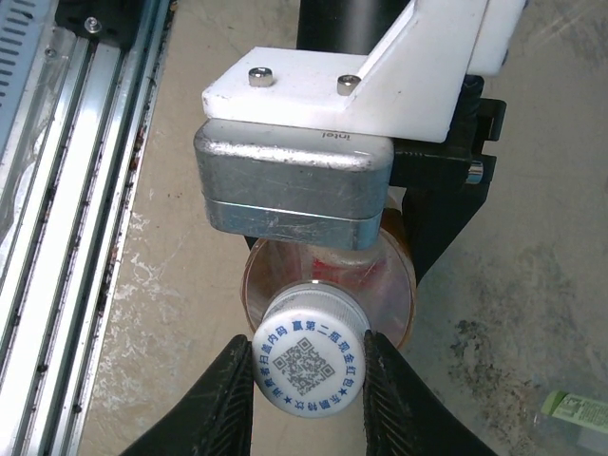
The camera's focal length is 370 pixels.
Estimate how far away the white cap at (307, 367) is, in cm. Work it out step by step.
Physical size ≈ 3.4 cm
Edge pixels: (303, 416), (315, 283)
Size in the image = sqrt((315 - 303)^2 + (416 - 283)^2) = 134 px
Distance = focal length * physical size / size in the image = 370 * 3.4 / 134 = 9.4 cm
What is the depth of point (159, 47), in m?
0.399
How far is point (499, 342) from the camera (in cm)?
45.4
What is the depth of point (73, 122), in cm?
36.1
